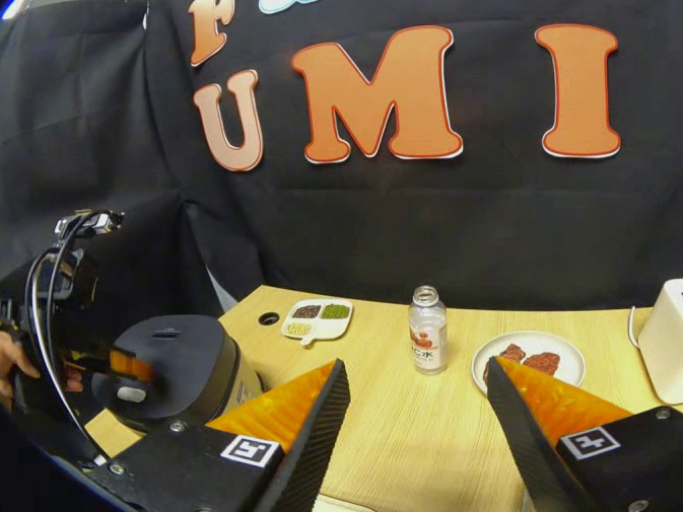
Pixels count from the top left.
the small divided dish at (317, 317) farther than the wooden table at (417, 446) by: 13.9 inches.
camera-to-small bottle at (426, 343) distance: 19.2 inches.
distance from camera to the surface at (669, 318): 11.9 inches.
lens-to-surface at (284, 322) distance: 29.7 inches.
